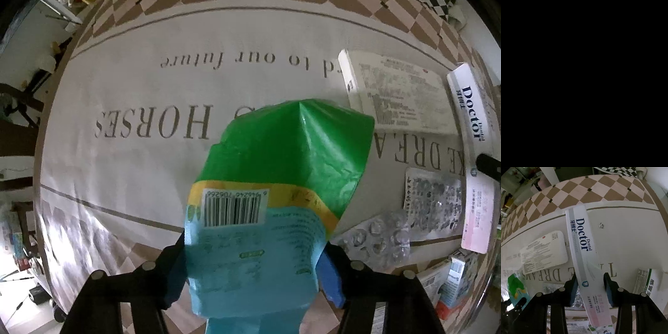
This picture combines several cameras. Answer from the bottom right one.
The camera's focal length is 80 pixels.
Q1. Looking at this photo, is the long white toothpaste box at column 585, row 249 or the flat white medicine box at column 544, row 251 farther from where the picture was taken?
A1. It would be the flat white medicine box.

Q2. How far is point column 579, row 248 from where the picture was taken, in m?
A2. Roughly 0.104 m.

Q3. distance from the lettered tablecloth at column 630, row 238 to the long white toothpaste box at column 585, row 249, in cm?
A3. ~8.6 cm

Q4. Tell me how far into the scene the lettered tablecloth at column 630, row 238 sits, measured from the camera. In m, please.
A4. Roughly 0.125 m from the viewpoint.

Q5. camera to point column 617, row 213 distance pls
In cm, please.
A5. Its depth is about 13.4 cm.

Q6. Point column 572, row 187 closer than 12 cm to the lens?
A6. no

